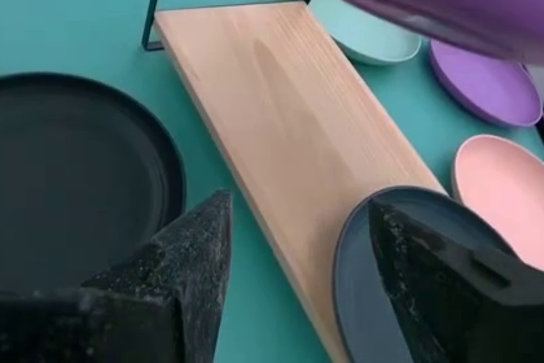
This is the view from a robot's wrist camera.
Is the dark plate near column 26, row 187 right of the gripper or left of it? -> left
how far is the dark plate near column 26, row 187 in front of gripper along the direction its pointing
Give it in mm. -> 173
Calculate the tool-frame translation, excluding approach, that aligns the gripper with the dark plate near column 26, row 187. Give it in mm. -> left: 177; down: 89
